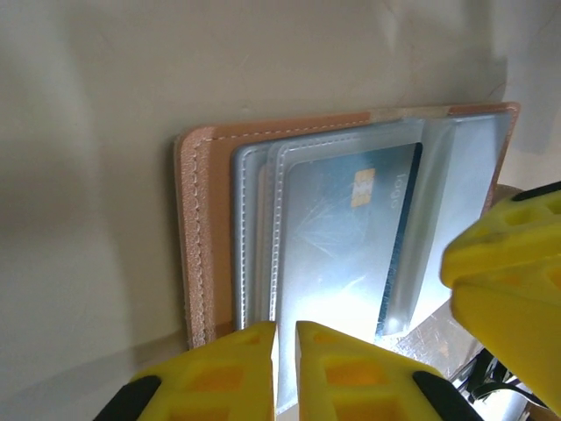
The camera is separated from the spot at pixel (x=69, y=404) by 8.2 centimeters.
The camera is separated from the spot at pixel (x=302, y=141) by 8.2 centimeters.
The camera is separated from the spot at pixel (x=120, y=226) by 7.3 centimeters.
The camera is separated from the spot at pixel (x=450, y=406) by 5.5 centimeters.
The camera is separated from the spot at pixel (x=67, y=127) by 6.1 centimeters.
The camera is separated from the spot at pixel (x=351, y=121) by 9.9 centimeters.
